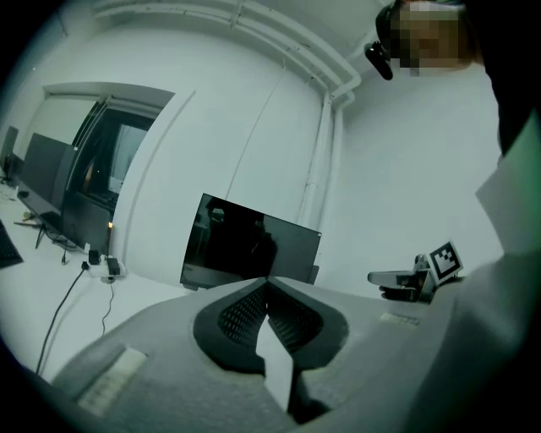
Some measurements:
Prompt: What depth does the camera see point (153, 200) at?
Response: 0.525m

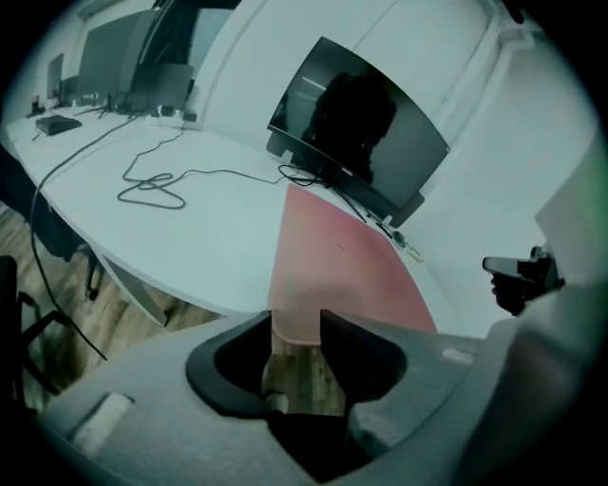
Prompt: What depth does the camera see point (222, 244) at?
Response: 0.157m

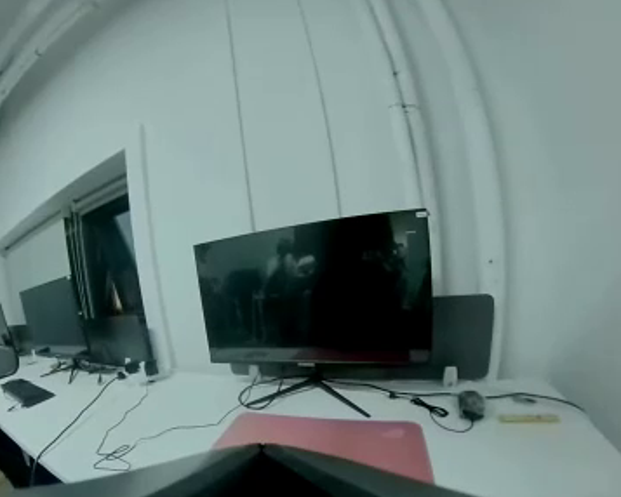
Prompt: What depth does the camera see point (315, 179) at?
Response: 0.906m

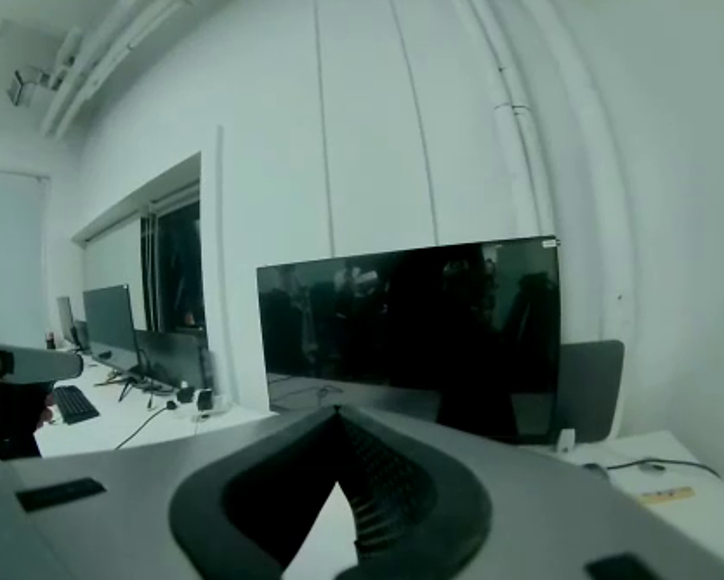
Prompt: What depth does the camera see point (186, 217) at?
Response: 1.304m

